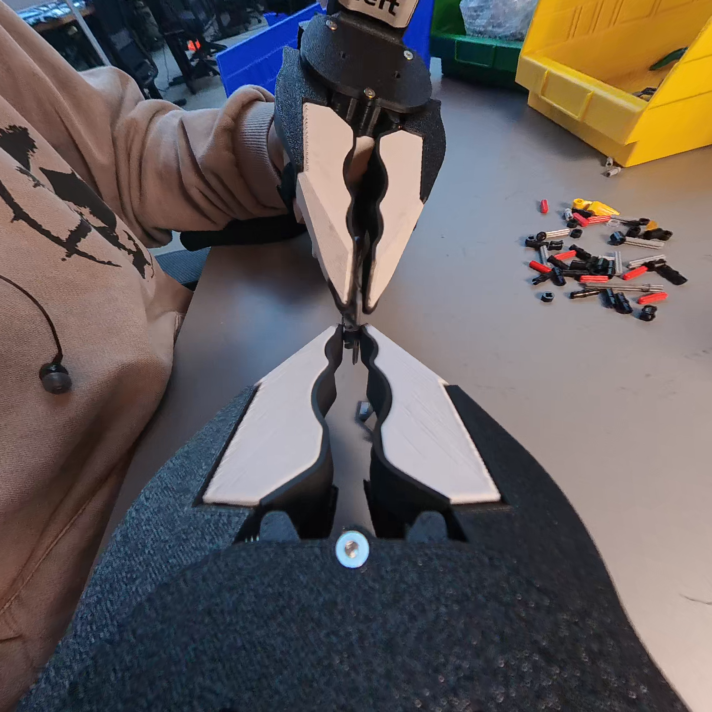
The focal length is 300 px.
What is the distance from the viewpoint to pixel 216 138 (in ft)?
0.801

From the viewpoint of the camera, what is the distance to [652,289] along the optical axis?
200 mm

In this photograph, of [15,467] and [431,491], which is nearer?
[431,491]

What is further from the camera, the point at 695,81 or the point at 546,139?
the point at 546,139

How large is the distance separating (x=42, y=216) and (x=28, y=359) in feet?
0.312

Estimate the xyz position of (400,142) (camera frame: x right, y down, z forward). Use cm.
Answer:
(2.3, -11.1, 15.6)

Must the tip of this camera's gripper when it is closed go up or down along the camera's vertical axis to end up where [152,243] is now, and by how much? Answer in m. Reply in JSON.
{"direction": "up", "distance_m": 0.112}

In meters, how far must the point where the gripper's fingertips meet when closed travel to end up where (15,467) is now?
0.191

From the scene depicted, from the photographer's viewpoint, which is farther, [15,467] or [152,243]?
[152,243]

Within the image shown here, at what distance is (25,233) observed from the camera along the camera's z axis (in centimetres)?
18.0

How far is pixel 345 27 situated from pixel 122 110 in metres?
0.243

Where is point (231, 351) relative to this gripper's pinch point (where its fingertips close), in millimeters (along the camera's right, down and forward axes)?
(-103, 11, 93)

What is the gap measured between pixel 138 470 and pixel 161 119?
0.306 metres

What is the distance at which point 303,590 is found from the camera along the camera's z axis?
0.153ft

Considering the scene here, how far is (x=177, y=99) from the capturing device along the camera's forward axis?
10.911 ft

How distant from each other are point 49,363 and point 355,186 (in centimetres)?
21.1

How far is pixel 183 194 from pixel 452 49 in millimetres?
460

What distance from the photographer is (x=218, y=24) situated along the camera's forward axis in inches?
144.78

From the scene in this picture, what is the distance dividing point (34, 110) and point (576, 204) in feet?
1.437

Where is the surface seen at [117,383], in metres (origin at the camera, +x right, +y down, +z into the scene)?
(-0.156, 0.018, 0.196)

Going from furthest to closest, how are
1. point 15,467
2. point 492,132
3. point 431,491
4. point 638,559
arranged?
point 492,132 > point 15,467 > point 638,559 > point 431,491

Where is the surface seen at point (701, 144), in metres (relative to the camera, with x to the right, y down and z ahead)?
(0.313, -0.192, 0.271)

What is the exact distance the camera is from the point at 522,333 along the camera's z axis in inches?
8.06

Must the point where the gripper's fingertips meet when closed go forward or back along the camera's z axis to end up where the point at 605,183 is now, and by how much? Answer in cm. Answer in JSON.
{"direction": "forward", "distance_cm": 12.2}

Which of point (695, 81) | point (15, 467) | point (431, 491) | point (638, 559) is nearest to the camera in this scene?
point (431, 491)

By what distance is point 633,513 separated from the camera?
14.0 centimetres

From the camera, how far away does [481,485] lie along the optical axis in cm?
6.6
